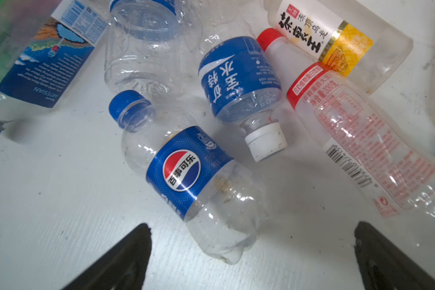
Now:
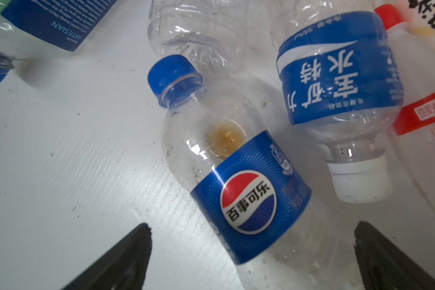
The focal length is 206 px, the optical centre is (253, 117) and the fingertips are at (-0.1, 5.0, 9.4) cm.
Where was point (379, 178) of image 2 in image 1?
[272, 137]
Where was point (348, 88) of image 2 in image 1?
[233, 83]
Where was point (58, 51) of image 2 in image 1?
[40, 109]
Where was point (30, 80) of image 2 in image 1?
[17, 138]
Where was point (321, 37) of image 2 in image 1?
[214, 57]
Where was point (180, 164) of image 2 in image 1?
[134, 158]
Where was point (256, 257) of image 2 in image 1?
[191, 205]
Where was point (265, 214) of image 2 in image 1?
[193, 174]
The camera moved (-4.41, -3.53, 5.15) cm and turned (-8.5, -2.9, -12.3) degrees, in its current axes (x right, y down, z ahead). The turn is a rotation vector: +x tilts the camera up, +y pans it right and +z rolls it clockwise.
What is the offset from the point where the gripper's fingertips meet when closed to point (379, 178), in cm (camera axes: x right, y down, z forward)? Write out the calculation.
Same point in image 1: (272, 137)
Lens distortion: small
With the camera's turn undone = (272, 137) rotated by (8.5, 2.9, 12.3) degrees = (281, 111)
Disparity in x = 281 - 379 = -98 px
Pixels from centre = 281 - 253 = 28 px
Depth = (focal length * move right - pixels from centre * move ahead) / disparity = (206 * (-4.41) - 28 * 5.15) / (-98) = (-908.46 - 144.2) / (-98) = -1052.66 / (-98) = 10.7 cm
Right of the camera ≈ 6.6 cm
Down from the camera ≈ 3.0 cm
Offset = (right, down, depth) - fingertips = (6.6, 3.0, 10.7) - (-0.1, 5.0, 9.4) = (6.7, -2.0, 1.3) cm
Would the fingertips close on that exact spot? no
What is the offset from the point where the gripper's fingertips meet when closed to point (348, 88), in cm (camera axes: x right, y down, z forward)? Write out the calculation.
Same point in image 1: (233, 83)
Lens distortion: small
With the camera's turn undone = (233, 83) rotated by (8.5, 2.9, 12.3) degrees = (254, 48)
Disparity in x = 254 - 348 = -94 px
Pixels from centre = 254 - 253 = 1 px
Depth = (focal length * move right - pixels from centre * move ahead) / disparity = (206 * (-4.41) - 1 * 5.15) / (-94) = (-908.46 - 5.15) / (-94) = -913.61 / (-94) = 9.7 cm
Right of the camera = (x - centre x) * depth / focal length = (348 - 253) * 9.7 / 206 = 4.5 cm
Down from the camera = (y - centre y) * depth / focal length = (88 - 117) * 9.7 / 206 = -1.4 cm
Offset = (right, down, depth) - fingertips = (4.5, -1.4, 9.7) - (-0.1, 5.0, 9.4) = (4.6, -6.4, 0.3) cm
Would the fingertips close on that exact spot? no
